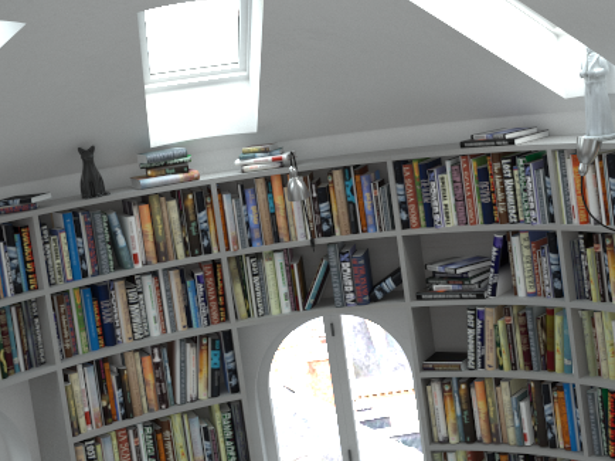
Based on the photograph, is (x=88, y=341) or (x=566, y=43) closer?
(x=566, y=43)

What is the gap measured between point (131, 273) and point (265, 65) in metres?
1.28

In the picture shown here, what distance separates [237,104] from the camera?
6752mm

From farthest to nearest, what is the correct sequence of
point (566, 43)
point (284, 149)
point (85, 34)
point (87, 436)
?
1. point (284, 149)
2. point (87, 436)
3. point (566, 43)
4. point (85, 34)

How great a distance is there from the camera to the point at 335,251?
6642mm

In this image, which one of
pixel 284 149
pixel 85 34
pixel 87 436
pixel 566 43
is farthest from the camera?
pixel 284 149

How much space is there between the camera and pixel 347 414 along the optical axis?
7231 millimetres

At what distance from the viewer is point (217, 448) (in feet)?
22.3

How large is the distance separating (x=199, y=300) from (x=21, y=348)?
3.09 feet

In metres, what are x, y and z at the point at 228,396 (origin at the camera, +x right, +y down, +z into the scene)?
(-0.41, 0.87, 6.73)

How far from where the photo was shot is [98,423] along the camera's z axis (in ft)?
21.3

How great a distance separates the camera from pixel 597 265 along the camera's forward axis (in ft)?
19.5

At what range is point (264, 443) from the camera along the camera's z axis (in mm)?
7246

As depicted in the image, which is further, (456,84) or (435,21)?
(456,84)

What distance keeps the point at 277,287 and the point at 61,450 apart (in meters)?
1.36

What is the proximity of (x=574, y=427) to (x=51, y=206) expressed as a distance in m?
2.81

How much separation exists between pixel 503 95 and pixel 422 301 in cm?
115

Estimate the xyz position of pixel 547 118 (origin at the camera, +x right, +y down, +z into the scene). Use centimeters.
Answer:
(123, -57, 633)

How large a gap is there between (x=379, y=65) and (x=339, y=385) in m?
1.98

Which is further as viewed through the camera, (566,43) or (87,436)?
(87,436)

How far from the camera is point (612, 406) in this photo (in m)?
6.00

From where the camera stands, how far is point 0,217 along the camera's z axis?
6107mm

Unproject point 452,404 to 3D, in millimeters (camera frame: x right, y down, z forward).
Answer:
(762, 908, 6618)
